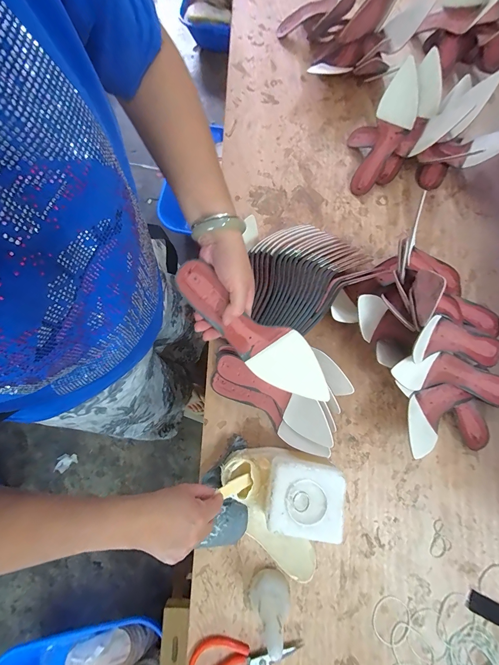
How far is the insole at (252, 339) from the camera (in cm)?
40.9
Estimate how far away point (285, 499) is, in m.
0.451
